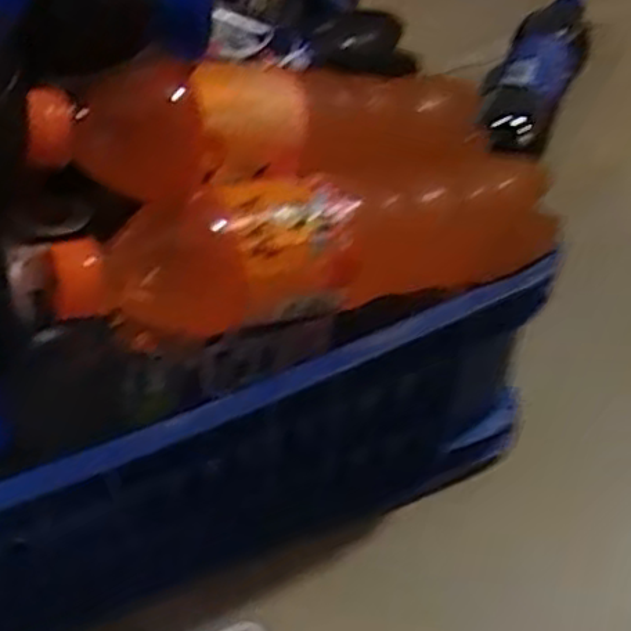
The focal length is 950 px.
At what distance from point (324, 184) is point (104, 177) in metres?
0.095

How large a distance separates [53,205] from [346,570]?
0.266 m

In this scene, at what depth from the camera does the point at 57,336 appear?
40.6 cm

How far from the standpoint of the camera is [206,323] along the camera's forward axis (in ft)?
1.326

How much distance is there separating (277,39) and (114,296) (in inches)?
7.17

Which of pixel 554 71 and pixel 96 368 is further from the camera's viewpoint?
pixel 554 71

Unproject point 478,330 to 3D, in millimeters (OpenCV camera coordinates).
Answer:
(79, 7, 467)

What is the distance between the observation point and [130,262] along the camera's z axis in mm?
381

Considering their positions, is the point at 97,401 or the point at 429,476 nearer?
the point at 97,401

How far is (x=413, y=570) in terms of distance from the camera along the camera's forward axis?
0.549 m

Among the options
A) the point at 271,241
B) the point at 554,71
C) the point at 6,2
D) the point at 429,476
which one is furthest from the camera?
the point at 554,71

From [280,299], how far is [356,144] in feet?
0.277

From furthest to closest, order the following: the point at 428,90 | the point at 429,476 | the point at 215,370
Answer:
the point at 429,476, the point at 428,90, the point at 215,370

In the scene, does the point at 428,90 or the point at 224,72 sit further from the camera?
the point at 428,90

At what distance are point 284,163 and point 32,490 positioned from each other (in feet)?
0.571

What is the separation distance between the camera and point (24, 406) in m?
0.396

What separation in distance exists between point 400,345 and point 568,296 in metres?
0.350

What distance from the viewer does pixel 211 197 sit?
1.263ft

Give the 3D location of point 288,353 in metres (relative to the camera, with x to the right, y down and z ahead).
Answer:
(-0.013, 0.018, 0.452)

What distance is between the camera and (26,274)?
1.345 ft

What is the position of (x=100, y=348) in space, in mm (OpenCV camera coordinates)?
(-92, 14, 405)

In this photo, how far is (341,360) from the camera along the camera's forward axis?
421 millimetres

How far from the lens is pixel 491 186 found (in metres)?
0.453
